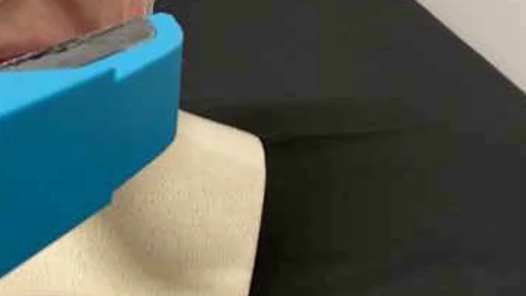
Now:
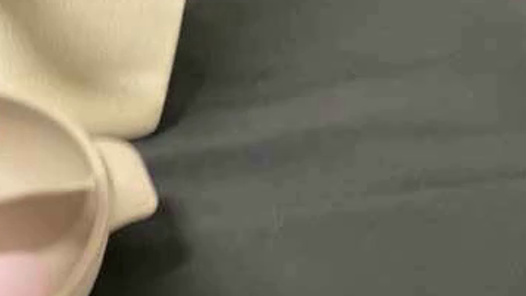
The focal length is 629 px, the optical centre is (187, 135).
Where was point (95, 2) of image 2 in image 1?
[181, 198]
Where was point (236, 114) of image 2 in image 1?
out of view
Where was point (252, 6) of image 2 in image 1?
[319, 174]
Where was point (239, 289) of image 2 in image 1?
out of view
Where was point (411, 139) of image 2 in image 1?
out of view
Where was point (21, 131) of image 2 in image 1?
out of view
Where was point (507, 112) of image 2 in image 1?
out of view
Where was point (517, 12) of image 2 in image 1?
out of view
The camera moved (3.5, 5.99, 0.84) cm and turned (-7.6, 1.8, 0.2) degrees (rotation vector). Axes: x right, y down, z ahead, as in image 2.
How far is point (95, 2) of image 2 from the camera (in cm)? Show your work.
Same point in image 1: (181, 198)
Lens distortion: small
With the camera's turn undone = (181, 198) rotated by (7.6, -1.8, -0.2) degrees = (161, 114)
Shift in y = 114 − 2 = 112 px
Pixels from centre = 114 − 135 = -21 px
Depth = (focal length × move down − pixels from centre × move ahead) ÷ shift = (629 × 5.99 − (-21) × 0.84) ÷ 112 = (3767.71 − (-17.64)) ÷ 112 = 3785.35 ÷ 112 = 33.8 cm
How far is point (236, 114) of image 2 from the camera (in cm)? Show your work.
Same point in image 1: out of view, so can't triangulate
Depth ≈ 36.2 cm
